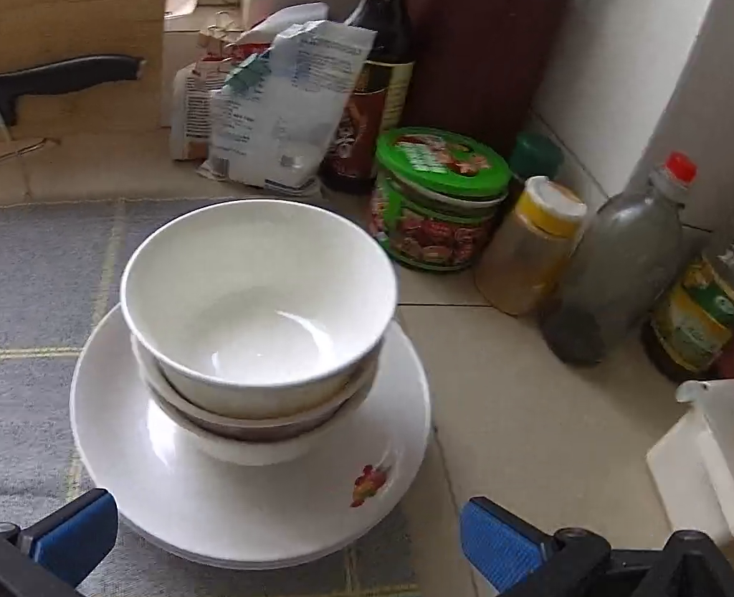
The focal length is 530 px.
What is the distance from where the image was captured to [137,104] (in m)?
0.382

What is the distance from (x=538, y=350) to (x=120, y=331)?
0.943 feet

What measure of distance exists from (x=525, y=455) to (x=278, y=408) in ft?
0.635

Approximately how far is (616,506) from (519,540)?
0.254 meters

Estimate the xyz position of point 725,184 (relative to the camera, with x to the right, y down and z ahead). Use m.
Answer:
(0.275, -0.096, 0.334)

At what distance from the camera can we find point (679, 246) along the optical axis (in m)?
0.305

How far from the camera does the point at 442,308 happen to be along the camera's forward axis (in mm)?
389

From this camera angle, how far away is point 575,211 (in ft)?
1.157

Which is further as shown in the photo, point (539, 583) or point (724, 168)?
point (724, 168)

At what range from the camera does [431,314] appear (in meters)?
0.383

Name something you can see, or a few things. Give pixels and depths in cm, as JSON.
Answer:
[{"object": "bowls", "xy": [259, 313], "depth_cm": 24.3}]

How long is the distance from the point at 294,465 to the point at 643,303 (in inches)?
9.97

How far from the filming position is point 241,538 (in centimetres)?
20.3

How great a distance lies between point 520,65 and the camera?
0.408 meters

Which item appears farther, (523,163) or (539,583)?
(523,163)

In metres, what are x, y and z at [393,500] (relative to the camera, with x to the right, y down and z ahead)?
(0.013, 0.088, 0.223)

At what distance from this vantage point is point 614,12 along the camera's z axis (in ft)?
1.097

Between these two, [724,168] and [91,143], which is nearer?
[724,168]
